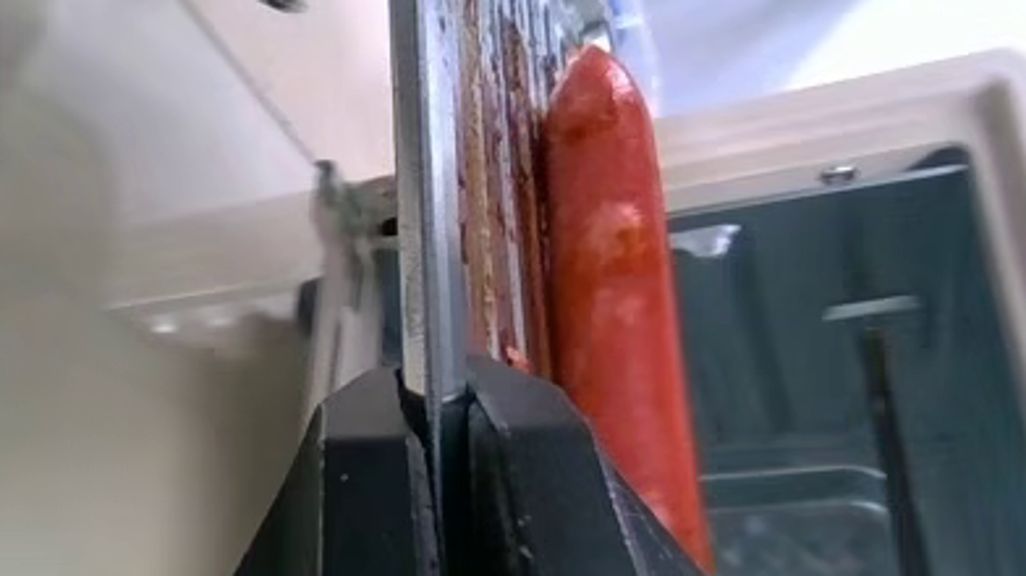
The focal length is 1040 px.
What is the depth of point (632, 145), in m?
0.151
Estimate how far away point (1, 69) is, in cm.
24.3
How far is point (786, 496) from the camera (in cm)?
29.9
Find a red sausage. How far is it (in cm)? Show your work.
Pixel: (619, 352)
Edge pixels: (554, 324), (673, 308)
Span in the image = √((673 - 554)² + (324 - 308)²) = 120 px
Physical span ≈ 1.7 cm
Depth = focal length · physical span / span in the image = 1040 · 1.7 / 120 = 14.7 cm
